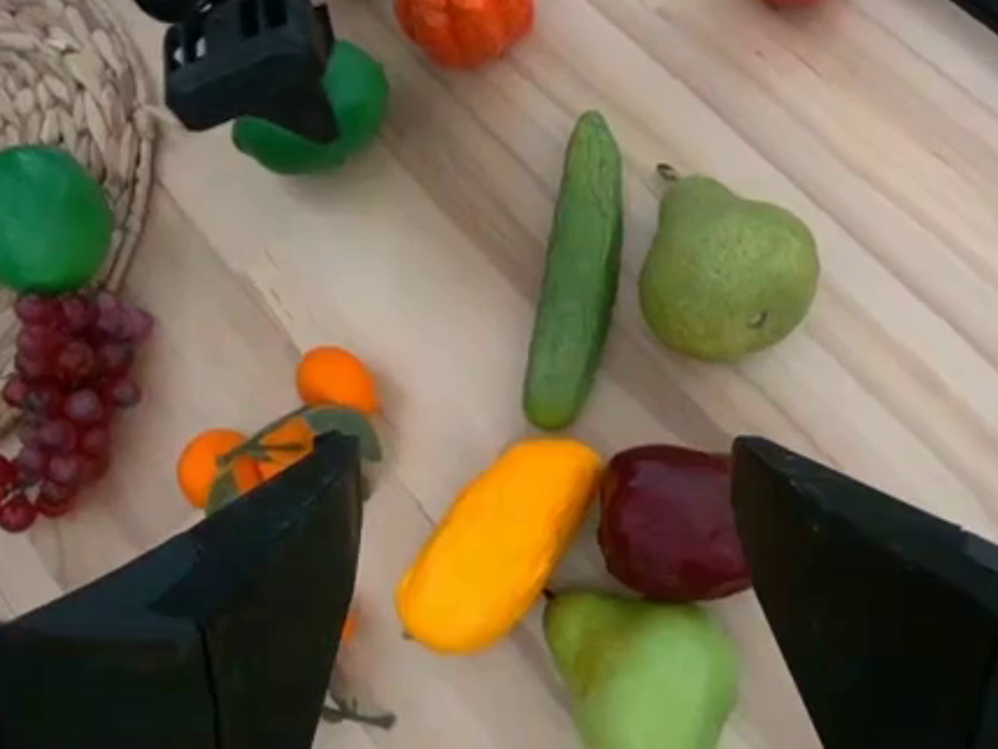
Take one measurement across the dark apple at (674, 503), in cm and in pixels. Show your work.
Physical span ~ 6.5 cm
Endpoints: (674, 445), (674, 601)
Span in the image = 601 - 445 = 156 px
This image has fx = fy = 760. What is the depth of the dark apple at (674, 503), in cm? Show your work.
Distance from the camera = focal length * physical span / span in the image = 760 * 6.5 / 156 = 31.7 cm
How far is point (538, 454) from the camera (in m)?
0.349
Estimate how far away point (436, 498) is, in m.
0.388
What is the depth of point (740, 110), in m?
0.406
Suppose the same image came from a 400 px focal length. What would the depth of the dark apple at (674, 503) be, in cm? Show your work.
Distance from the camera = focal length * physical span / span in the image = 400 * 6.5 / 156 = 16.7 cm
